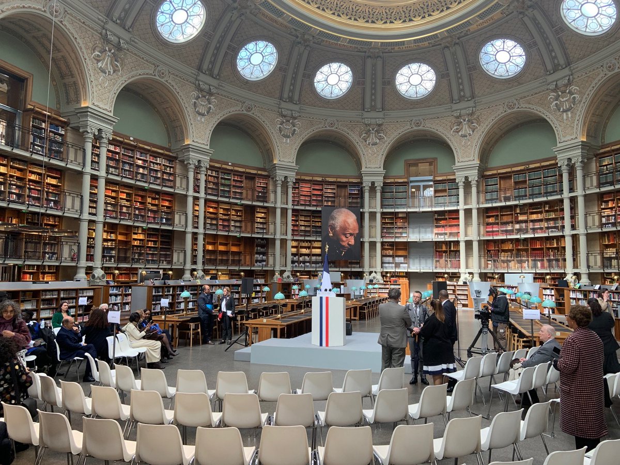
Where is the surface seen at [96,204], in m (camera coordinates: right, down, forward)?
(-7.20, -0.95, 14.63)

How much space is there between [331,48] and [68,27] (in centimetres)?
1122

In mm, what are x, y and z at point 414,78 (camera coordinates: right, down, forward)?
(5166, -7653, 21500)

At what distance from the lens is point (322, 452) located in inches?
125

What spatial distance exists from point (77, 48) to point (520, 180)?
18.9 metres

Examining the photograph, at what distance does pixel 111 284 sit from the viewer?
46.3 feet

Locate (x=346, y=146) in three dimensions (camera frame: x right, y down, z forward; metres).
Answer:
(2.00, -4.67, 23.50)

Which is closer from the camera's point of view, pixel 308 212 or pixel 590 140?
pixel 590 140

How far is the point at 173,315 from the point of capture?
35.2 ft

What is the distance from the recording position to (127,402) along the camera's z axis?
5.42 meters

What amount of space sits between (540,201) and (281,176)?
11.9m

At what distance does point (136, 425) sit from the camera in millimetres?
4641

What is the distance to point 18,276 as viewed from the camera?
12.2 metres

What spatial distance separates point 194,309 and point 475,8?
1607cm

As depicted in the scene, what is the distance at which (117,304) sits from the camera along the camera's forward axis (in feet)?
47.4

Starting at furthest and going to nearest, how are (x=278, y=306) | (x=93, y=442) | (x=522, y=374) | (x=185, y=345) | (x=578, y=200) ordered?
(x=578, y=200), (x=278, y=306), (x=185, y=345), (x=522, y=374), (x=93, y=442)

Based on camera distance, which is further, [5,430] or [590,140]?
[590,140]

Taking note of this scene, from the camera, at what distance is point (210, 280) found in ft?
57.4

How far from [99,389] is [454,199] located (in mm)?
20830

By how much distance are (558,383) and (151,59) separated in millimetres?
16350

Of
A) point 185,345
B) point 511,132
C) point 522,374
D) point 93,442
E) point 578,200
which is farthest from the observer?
point 511,132

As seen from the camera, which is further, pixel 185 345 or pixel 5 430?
pixel 185 345

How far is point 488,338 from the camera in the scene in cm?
1130
